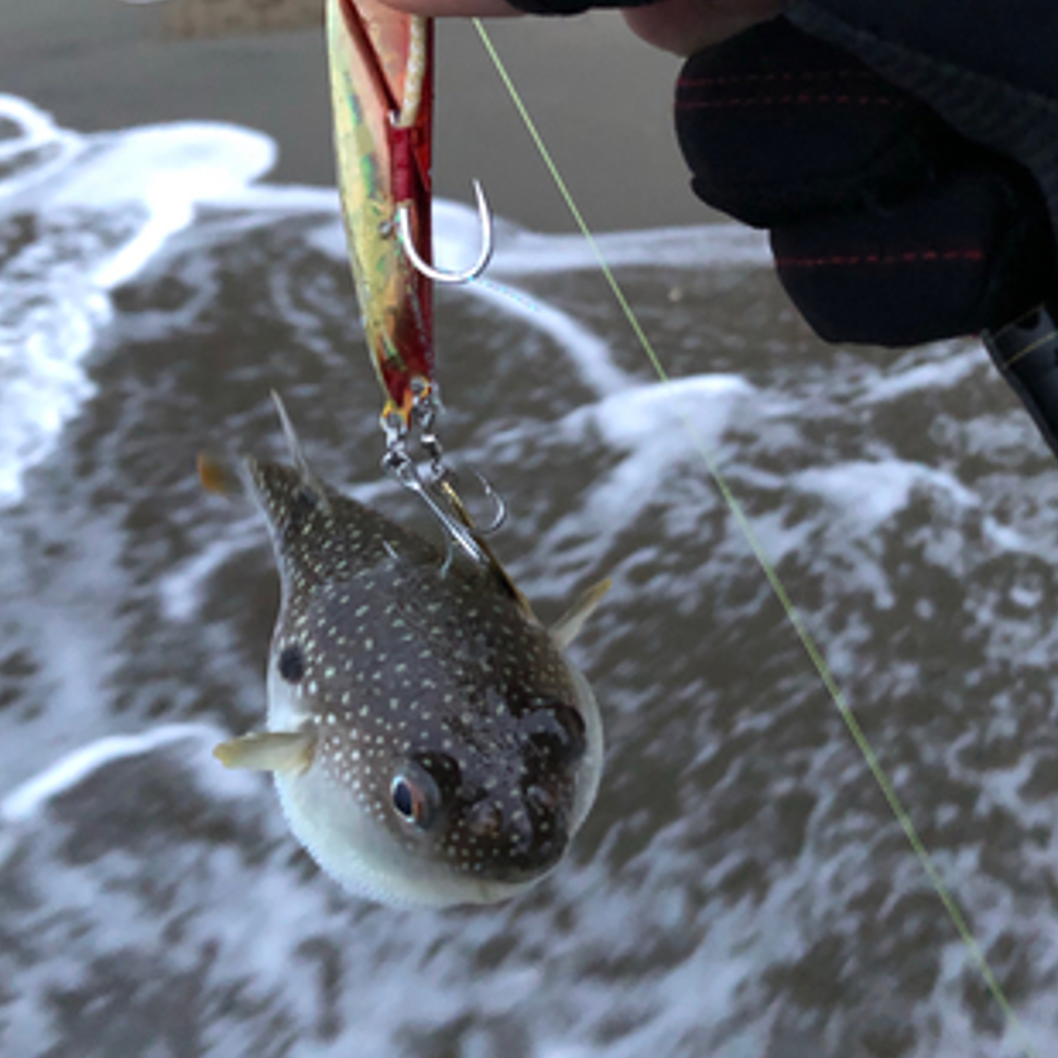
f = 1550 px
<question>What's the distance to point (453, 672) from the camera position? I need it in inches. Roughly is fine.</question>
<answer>roughly 8 inches</answer>
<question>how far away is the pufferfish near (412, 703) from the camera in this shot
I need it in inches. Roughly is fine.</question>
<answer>roughly 8 inches</answer>
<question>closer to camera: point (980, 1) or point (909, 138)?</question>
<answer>point (980, 1)</answer>
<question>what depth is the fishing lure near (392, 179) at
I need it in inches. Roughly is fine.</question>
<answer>roughly 9 inches</answer>
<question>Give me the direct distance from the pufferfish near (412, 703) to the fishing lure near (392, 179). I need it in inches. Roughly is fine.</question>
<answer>roughly 3 inches</answer>
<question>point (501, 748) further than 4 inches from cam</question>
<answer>yes</answer>
